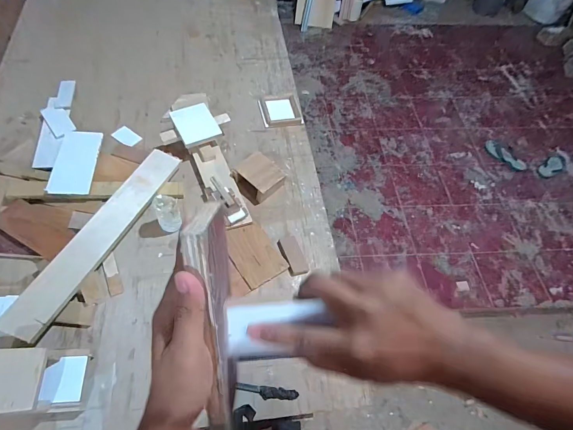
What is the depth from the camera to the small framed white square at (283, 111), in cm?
114.6
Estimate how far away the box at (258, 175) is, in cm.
97.4
